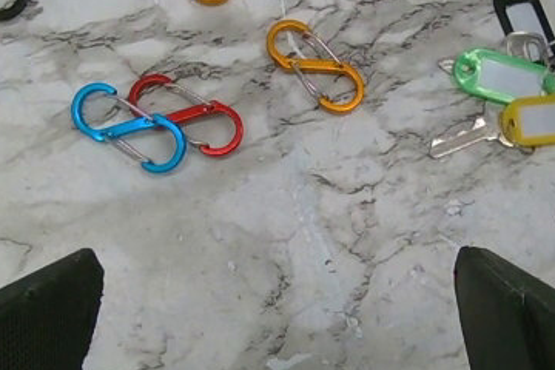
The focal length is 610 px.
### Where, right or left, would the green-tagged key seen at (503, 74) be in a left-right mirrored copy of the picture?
Left.

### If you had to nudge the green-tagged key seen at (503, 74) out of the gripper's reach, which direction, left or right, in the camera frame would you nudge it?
Right.

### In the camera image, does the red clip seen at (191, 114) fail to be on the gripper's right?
Yes.

